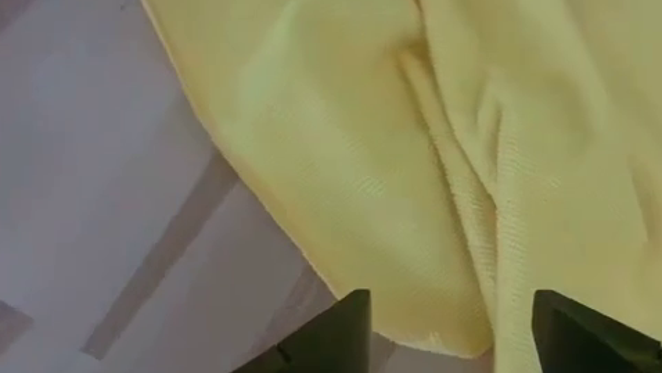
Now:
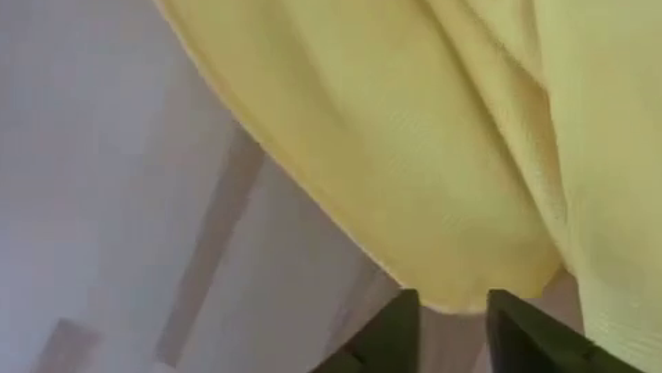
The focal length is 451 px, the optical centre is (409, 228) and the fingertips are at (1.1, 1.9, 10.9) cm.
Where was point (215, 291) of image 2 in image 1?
[159, 293]
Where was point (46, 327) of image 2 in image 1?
out of view
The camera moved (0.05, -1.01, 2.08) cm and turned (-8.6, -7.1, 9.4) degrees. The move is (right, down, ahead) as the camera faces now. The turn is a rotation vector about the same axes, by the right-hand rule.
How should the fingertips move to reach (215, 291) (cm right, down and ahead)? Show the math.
In image 1: (159, 293)
Lens distortion: small
Corrected for the turn = (159, 293) rotated by (8.6, 7.1, -9.4) degrees = (238, 256)
Shift in y = 256 - 291 = -35 px
Pixels from centre = 256 - 228 = 28 px
Depth = (focal length * move down - pixels from centre * move ahead) / shift = (451 * (-1.01) - 28 * 2.08) / (-35) = (-455.51 - 58.24) / (-35) = -513.75 / (-35) = 14.7 cm
Right of the camera = (x - centre x) * depth / focal length = (215 - 409) * 14.7 / 451 = -6.3 cm
Down from the camera = (y - centre y) * depth / focal length = (291 - 228) * 14.7 / 451 = 2.1 cm
From the fingertips = (right, down, depth) - fingertips = (-6.3, 2.1, 14.7) - (1.1, 1.9, 10.9) = (-7.4, 0.2, 3.8) cm
Between the fingers? no
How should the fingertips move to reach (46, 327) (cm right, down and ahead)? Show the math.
In image 1: out of view, so can't triangulate
Depth by eye ≈ 14.9 cm
Right of the camera ≈ -12.2 cm
Down from the camera ≈ 3.3 cm
From the fingertips = (right, down, depth) - fingertips = (-12.2, 3.3, 14.9) - (1.1, 1.9, 10.9) = (-13.3, 1.4, 4.0) cm
Between the fingers? no
